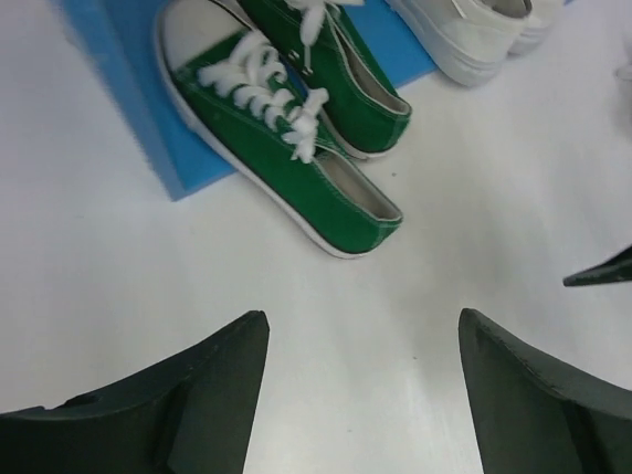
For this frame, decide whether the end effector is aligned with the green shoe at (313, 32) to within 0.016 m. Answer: no
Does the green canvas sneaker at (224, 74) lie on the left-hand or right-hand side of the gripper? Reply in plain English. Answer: To center on the green canvas sneaker at (224, 74), the arm must translate left.
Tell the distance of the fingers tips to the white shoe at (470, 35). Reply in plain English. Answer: Straight-line range from the fingertips to the white shoe at (470, 35): 0.351 m.
